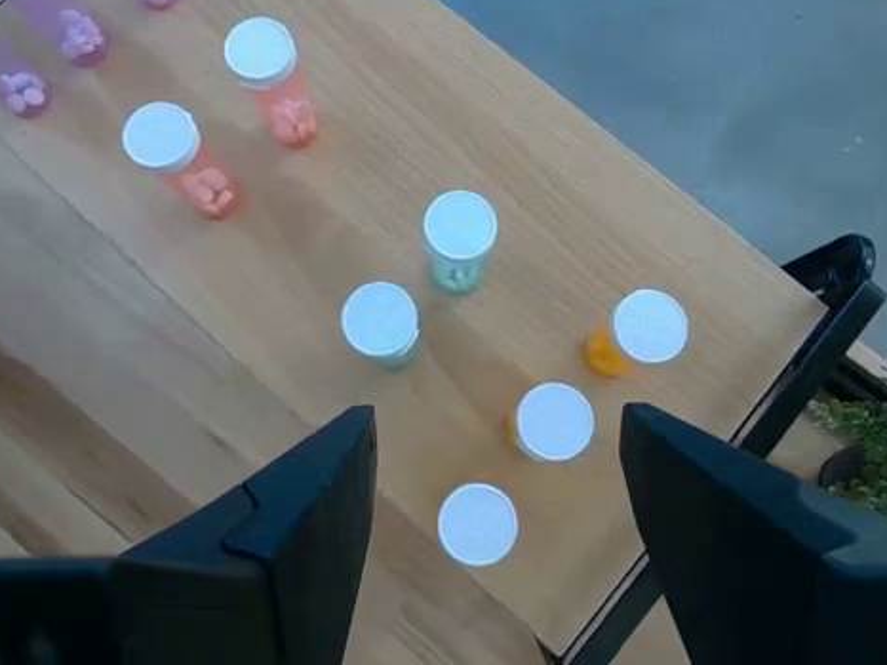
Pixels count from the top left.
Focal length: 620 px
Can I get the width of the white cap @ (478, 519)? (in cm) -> 2.6 centimetres
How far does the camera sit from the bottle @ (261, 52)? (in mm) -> Around 232 millimetres.
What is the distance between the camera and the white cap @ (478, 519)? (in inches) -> The white cap @ (478, 519) sits about 8.0 inches away.
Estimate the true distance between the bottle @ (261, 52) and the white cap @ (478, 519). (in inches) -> It's about 7.4 inches.
